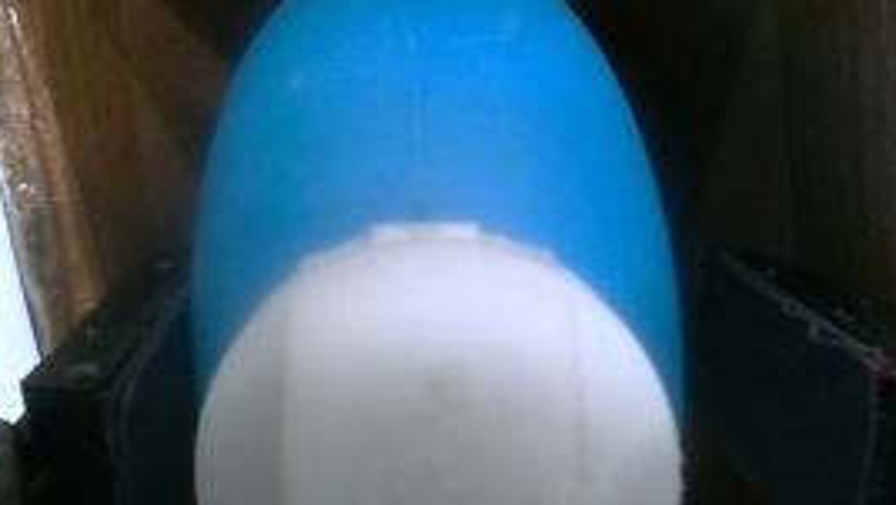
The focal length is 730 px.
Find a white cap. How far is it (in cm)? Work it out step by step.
Location: (436, 456)
Endpoints: (202, 433), (673, 433)
Apparent size = 673 - 202 = 471 px
True size ≈ 4.2 cm
Distance = focal length · true size / apparent size = 730 · 4.2 / 471 = 6.5 cm
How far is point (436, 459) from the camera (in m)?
0.061
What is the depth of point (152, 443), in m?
0.071
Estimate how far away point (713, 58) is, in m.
0.120
